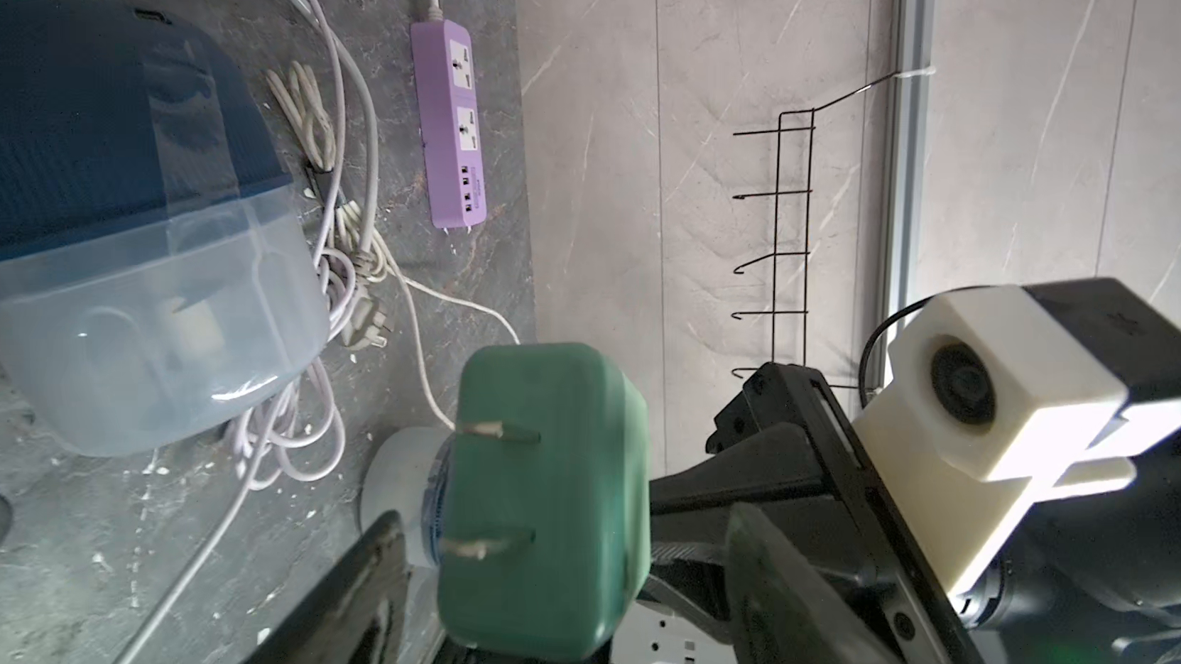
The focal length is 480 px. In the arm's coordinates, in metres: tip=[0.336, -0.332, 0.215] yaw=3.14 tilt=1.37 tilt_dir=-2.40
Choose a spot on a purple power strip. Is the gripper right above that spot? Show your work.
Purple power strip: pixel (444, 67)
Spot straight below the gripper: (12, 498)
Gap right in the picture ~ 0.195 m
Gap up in the picture ~ 0.269 m
Picture right, in the arm's axes = (cos(yaw), sin(yaw)) = (cos(3.14), sin(3.14)) = (-1.000, 0.002)
Picture up, in the arm's axes = (-sin(yaw), cos(yaw)) = (-0.002, -1.000)
Move = gap right * picture right + gap up * picture up = 0.195 * (-1.000, 0.002) + 0.269 * (-0.002, -1.000) = (-0.196, -0.269) m
Target = tip + move = (0.336, -0.332) + (-0.196, -0.269) = (0.140, -0.601) m
Distance to move = sqrt((-0.196)**2 + (-0.269)**2) = 0.333 m
Lined up (within 0.02 m)? 0.333 >= 0.02, so no
